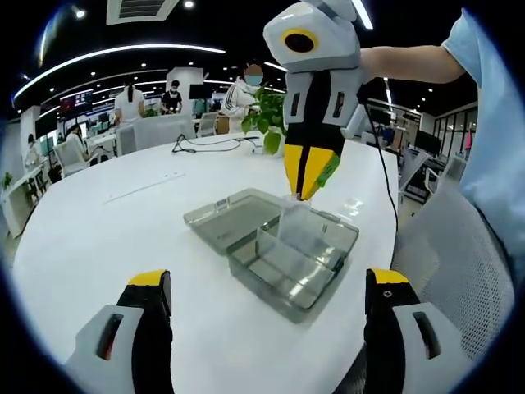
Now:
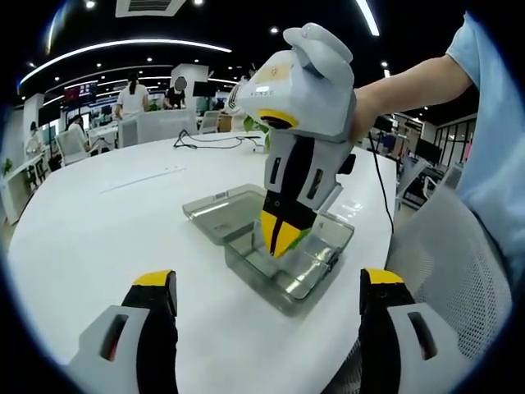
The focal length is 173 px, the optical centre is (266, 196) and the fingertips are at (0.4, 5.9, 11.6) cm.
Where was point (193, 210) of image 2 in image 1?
[194, 219]
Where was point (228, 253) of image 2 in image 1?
[232, 263]
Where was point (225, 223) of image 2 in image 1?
[227, 232]
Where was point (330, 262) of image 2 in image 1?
[335, 267]
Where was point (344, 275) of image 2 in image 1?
[349, 279]
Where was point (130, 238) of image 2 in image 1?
[132, 250]
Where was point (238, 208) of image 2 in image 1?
[240, 215]
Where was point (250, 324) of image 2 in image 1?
[256, 333]
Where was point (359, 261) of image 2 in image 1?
[365, 263]
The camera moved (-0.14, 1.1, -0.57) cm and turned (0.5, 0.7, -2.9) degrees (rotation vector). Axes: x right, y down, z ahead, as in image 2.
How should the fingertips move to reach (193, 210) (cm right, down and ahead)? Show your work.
Match in image 1: (194, 219)
Lens distortion: small
Without the rotation = (194, 219) rotated by (-0.5, -0.7, 2.9) degrees = (190, 217)
Shift in y = 217 - 210 = 7 px, too small to triangulate
Depth ≈ 26.6 cm
Right of the camera ≈ -12.1 cm
Down from the camera ≈ 2.4 cm
Offset = (right, down, depth) - fingertips = (-12.1, 2.4, 26.6) - (0.4, 5.9, 11.6) = (-12.5, -3.5, 15.0) cm
Is that point where the fingertips would close? no
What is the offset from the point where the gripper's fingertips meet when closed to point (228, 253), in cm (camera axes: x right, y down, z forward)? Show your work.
Match in image 1: (232, 263)
Lens distortion: too large to triangulate
Depth ≈ 19.3 cm
Right of the camera ≈ -4.5 cm
Down from the camera ≈ 6.7 cm
Offset = (right, down, depth) - fingertips = (-4.5, 6.7, 19.3) - (0.4, 5.9, 11.6) = (-4.9, 0.8, 7.7) cm
Is that point where the fingertips would close? no
